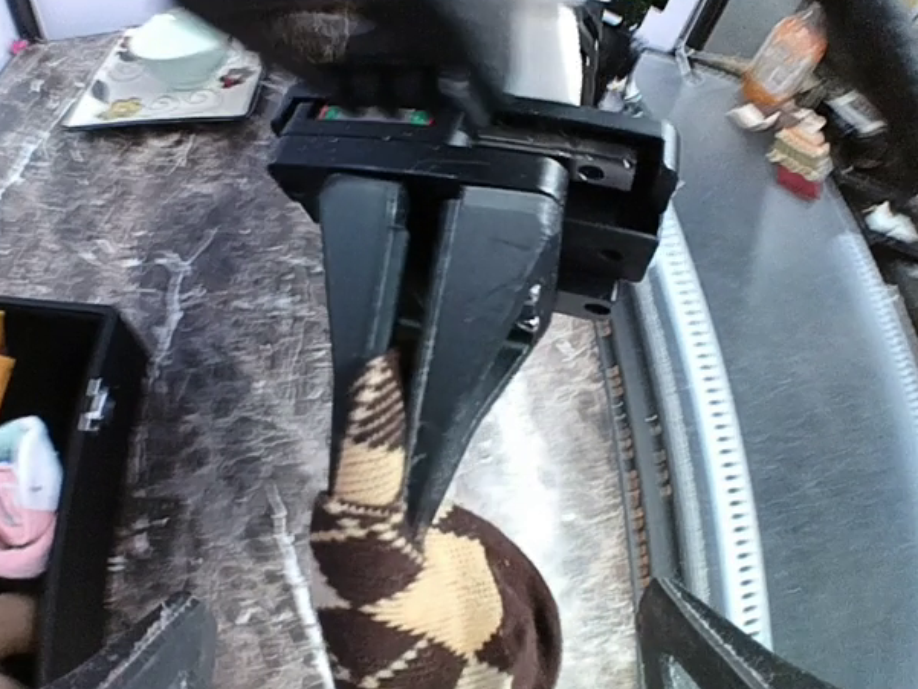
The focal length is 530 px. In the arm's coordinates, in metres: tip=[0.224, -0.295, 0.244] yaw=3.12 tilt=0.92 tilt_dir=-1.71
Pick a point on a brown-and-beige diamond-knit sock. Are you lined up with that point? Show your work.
Brown-and-beige diamond-knit sock: pixel (445, 622)
Where the gripper would land if it went straight down: (422, 622)
Error right in the picture ~ 0.007 m
Error up in the picture ~ 0.000 m
Picture right, in the arm's axes = (cos(yaw), sin(yaw)) = (cos(3.12), sin(3.12)) = (-1.000, 0.022)
Picture up, in the arm's axes = (-sin(yaw), cos(yaw)) = (-0.022, -1.000)
Move = error right * picture right + error up * picture up = 0.007 * (-1.000, 0.022) + 0.000 * (-0.022, -1.000) = (-0.007, 0.000) m
Goal = tip + move = (0.224, -0.295) + (-0.007, 0.000) = (0.217, -0.295) m
Length of the move = sqrt((-0.007)**2 + 0.000**2) = 0.007 m
Lined up (within 0.02 m)? 0.007 < 0.02, so yes
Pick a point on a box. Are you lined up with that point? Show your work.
Box: pixel (104, 370)
Where the gripper would land if it went straight down: (422, 622)
Error right in the picture ~ -0.164 m
Error up in the picture ~ 0.121 m
Picture right, in the arm's axes = (cos(yaw), sin(yaw)) = (cos(3.12), sin(3.12)) = (-1.000, 0.022)
Picture up, in the arm's axes = (-sin(yaw), cos(yaw)) = (-0.022, -1.000)
Move = error right * picture right + error up * picture up = -0.164 * (-1.000, 0.022) + 0.121 * (-0.022, -1.000) = (0.161, -0.125) m
Goal = tip + move = (0.224, -0.295) + (0.161, -0.125) = (0.385, -0.420) m
Length of the move = sqrt(0.161**2 + (-0.125)**2) = 0.204 m
Lined up (within 0.02 m)? 0.204 >= 0.02, so no
